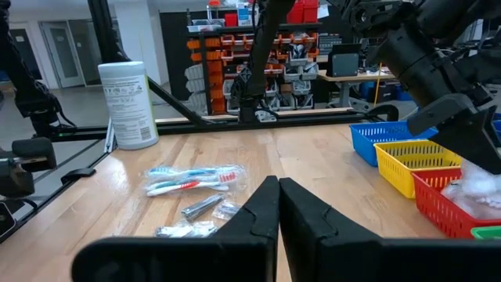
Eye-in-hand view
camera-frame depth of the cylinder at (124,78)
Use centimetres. It's 58.3 centimetres away.
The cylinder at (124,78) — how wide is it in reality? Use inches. 4.0 inches, roughly.
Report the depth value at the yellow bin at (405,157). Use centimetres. Its depth is about 46.3 centimetres.
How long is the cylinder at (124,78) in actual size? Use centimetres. Probably 20.9 centimetres.
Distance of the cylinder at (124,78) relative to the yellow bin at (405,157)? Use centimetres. Close to 61.7 centimetres.
